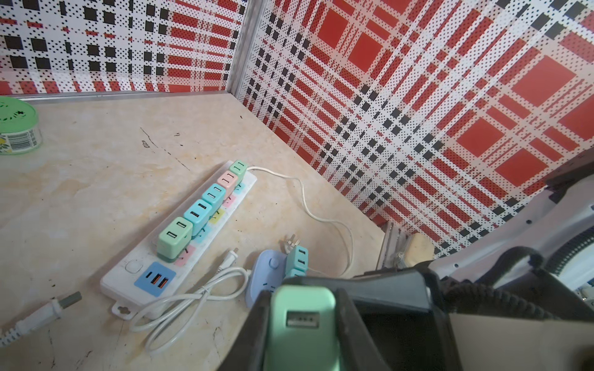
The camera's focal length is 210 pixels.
1. Suppose something hits the white power strip on the side opposite the mint-green USB charger plug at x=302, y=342. Does the white power strip move right or left in the image?
right
2. Pulled directly away from the camera, would the white power strip lead the way ahead of the mint-green USB charger plug?
yes
3. In normalised coordinates running from -1 at the right edge to +1 at the left edge, is the white power strip's horizontal coordinate positive or negative?
positive
4. With the least rotation, the arm should get the blue socket block at x=157, y=276 off the edge of the image. Should the camera yaw right or left?
right
5. Starting at the camera, which would the arm touch after the longer straight move, the blue socket block at x=157, y=276 or the mint-green USB charger plug?
the blue socket block
6. Is there more horizontal room between the blue socket block at x=157, y=276 and the left edge of the photo than between it and the right edge?
no
